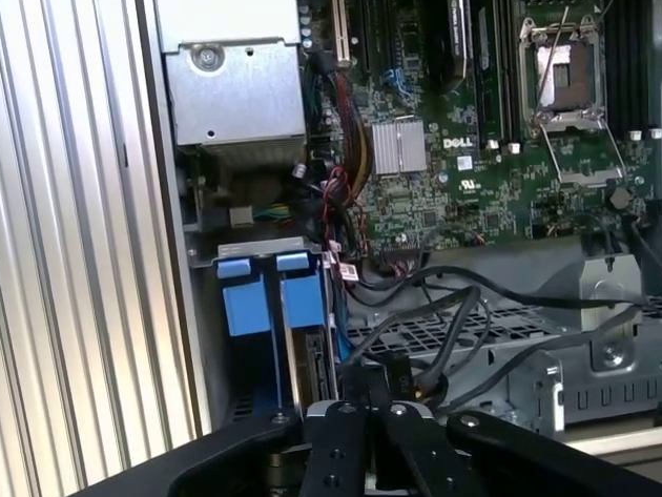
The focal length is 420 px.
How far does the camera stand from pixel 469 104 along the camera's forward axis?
0.367 metres

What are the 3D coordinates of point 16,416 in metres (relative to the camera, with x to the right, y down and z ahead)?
(-0.262, 0.140, 0.338)

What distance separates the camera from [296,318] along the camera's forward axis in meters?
0.221

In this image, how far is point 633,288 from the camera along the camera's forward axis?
30.7 cm

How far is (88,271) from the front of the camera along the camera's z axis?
1.125 feet

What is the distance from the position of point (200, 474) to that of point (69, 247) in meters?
0.319

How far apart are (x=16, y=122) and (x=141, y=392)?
0.795ft

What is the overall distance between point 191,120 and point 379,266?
222 mm

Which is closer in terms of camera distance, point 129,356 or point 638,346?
point 638,346

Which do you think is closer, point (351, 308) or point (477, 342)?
point (477, 342)

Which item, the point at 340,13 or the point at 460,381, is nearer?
the point at 460,381

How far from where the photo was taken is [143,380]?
352 mm

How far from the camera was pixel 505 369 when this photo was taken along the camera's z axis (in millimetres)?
285

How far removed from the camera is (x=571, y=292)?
12.44 inches

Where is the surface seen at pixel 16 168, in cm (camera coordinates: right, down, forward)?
(-25.3, -6.4, 33.0)

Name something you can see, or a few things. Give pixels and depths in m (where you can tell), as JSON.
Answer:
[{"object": "black cables", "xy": [457, 330]}, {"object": "disk", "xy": [314, 366], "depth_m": 0.230}]

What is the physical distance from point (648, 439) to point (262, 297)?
0.786 ft

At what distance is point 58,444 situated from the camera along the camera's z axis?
343 millimetres
